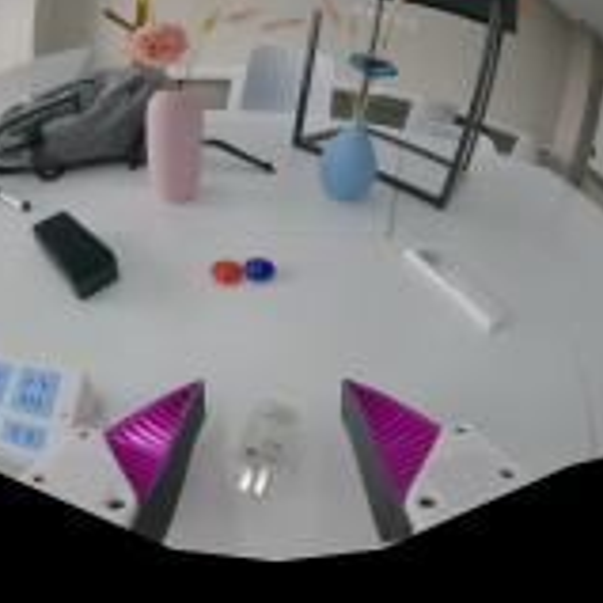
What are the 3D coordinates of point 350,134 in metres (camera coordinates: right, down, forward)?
(0.077, -0.243, 0.442)

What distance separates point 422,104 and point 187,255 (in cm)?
215.4

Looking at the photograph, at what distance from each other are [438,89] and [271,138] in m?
2.496

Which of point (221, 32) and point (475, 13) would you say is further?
point (221, 32)

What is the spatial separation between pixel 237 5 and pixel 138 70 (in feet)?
6.784

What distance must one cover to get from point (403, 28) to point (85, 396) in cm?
294.8

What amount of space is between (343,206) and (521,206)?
21.92 inches

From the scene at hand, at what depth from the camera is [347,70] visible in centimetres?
210.8

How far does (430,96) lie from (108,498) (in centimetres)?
312.7

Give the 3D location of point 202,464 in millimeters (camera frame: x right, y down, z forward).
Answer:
(-61, 108, 191)

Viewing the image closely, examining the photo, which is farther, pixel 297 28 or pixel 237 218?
pixel 297 28

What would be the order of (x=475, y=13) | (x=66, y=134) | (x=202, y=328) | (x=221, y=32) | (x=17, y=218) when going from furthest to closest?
(x=221, y=32)
(x=475, y=13)
(x=66, y=134)
(x=17, y=218)
(x=202, y=328)

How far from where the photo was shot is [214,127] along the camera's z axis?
711 mm

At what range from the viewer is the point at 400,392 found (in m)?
0.259

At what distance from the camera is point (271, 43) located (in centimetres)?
188.6

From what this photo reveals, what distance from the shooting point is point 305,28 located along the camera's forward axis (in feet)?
5.994

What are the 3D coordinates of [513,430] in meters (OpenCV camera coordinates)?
(0.194, 0.124, 0.237)

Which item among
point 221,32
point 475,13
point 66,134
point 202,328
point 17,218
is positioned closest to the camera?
point 202,328

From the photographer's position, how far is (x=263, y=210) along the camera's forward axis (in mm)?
443

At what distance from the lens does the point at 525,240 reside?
0.537 m

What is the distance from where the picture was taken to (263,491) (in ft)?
0.610

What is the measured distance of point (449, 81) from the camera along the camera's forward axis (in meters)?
2.222

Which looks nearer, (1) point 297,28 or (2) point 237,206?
(2) point 237,206
